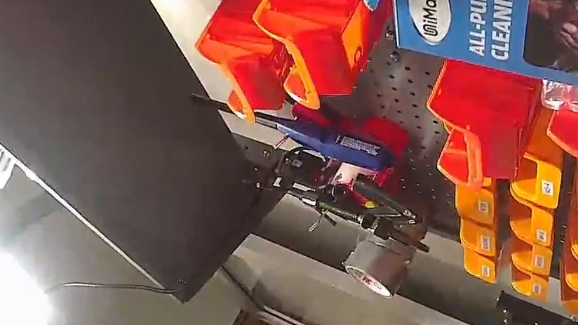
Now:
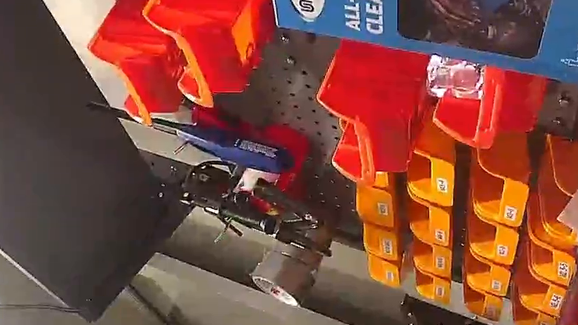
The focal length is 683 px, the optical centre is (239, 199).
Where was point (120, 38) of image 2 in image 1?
[227, 38]
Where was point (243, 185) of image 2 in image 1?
[341, 178]
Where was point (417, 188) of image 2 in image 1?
[521, 189]
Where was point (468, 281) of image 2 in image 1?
[566, 279]
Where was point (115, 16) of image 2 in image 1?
[221, 16]
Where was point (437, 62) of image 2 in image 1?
[557, 81]
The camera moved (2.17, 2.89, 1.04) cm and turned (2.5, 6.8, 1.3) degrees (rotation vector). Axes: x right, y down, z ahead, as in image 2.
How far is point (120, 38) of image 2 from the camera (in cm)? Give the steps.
In image 1: (227, 38)
Lens distortion: small
With the camera's turn undone = (227, 38) rotated by (-2.5, -6.8, -1.3) degrees = (143, 69)
Parallax in y = 69 - 38 = 31 px
Pixels from centre = 69 - 199 = -130 px
Depth = (focal length * move down - pixels from centre * move ahead) / parallax = (683 * 2.89 - (-130) * 1.04) / 31 = (1973.87 - (-135.2)) / 31 = 2109.07 / 31 = 68.0 cm
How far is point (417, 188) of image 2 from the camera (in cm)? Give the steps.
In image 1: (521, 189)
Lens distortion: small
With the camera's turn undone = (521, 189) rotated by (-2.5, -6.8, -1.3) degrees = (430, 213)
Parallax in y = 213 - 188 = 25 px
Pixels from centre = 213 - 199 = 14 px
Depth = (focal length * move down - pixels from centre * move ahead) / parallax = (683 * 2.89 - 14 * 1.04) / 25 = (1973.87 - 14.56) / 25 = 1959.31 / 25 = 78.4 cm
